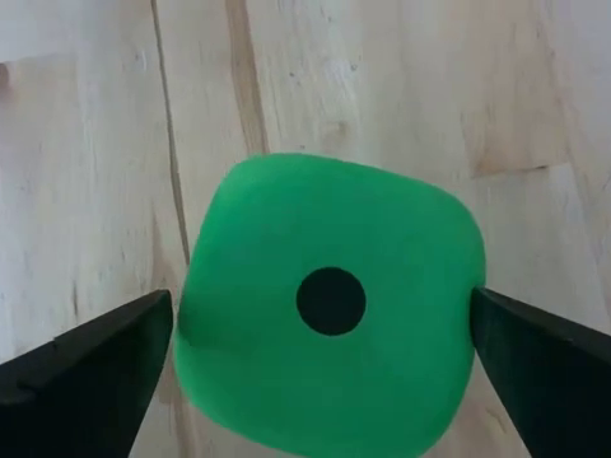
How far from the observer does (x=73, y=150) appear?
0.189m

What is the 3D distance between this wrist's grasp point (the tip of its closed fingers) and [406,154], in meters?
0.102

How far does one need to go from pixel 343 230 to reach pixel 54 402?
0.070 m

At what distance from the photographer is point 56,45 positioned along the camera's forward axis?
19.5cm

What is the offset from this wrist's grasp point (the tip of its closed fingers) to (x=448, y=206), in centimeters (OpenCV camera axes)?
(3.4, -2.6, 0.3)

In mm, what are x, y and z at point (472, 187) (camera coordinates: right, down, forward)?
(73, -18, 185)

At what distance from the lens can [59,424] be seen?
60 mm

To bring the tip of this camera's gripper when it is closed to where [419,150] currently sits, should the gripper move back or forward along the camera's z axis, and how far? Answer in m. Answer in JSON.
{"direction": "forward", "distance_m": 0.077}

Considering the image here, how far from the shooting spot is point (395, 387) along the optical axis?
0.101m

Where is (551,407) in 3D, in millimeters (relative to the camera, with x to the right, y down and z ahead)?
(47, 34, 80)

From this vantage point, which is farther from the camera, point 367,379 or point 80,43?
point 80,43

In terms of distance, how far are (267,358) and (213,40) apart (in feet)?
0.512

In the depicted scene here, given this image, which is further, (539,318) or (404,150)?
(404,150)

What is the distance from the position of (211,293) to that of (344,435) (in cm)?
4.8

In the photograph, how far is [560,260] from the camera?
0.595 ft

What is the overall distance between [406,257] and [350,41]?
0.128 meters

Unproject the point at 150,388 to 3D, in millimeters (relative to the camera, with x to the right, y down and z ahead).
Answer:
(-36, 37, 93)

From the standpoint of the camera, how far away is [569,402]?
0.076 metres

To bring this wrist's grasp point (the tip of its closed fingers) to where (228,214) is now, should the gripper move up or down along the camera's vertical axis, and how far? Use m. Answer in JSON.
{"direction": "up", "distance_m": 0.024}

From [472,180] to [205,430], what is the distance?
161 millimetres

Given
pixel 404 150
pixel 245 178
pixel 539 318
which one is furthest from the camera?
pixel 404 150

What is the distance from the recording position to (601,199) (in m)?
0.183

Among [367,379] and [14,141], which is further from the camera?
[14,141]

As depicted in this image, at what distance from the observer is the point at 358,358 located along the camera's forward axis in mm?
101

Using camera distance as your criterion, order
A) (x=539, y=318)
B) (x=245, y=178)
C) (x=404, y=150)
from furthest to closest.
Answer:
(x=404, y=150) → (x=245, y=178) → (x=539, y=318)

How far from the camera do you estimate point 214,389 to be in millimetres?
102

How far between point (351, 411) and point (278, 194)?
0.187 feet
